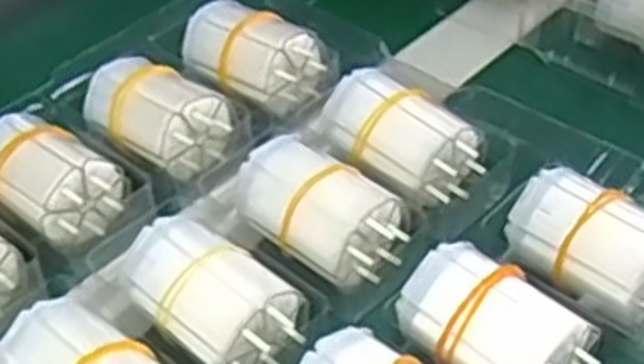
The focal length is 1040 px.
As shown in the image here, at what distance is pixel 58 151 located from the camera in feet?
1.336

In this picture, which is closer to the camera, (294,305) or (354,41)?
(294,305)

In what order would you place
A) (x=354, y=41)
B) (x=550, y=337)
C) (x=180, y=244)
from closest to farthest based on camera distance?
(x=550, y=337) → (x=180, y=244) → (x=354, y=41)

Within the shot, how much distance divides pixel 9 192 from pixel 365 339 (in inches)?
6.46

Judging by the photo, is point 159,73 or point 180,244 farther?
point 159,73

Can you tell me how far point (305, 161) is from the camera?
1.269ft

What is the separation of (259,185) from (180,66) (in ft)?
0.357

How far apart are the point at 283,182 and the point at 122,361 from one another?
9.4 centimetres

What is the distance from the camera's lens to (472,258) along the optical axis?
0.342 meters

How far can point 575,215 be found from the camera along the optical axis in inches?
13.84

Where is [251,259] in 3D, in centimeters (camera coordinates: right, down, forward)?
(-2.5, 2.7, 36.1)

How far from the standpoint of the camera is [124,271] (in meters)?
0.364

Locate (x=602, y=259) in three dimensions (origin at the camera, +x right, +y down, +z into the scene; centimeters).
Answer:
(9.4, 2.6, 34.4)

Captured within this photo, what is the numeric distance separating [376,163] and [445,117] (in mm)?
32

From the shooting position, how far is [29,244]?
388 mm

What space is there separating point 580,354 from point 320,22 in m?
0.214

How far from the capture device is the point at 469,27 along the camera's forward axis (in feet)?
1.626

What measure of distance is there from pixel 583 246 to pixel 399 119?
9.0 centimetres

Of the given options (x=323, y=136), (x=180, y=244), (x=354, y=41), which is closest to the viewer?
(x=180, y=244)

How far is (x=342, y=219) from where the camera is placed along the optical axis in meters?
0.363

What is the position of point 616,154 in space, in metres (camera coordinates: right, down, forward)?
(0.109, -0.010, 0.380)

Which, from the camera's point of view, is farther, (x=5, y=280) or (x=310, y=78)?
(x=310, y=78)

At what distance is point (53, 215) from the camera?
393mm
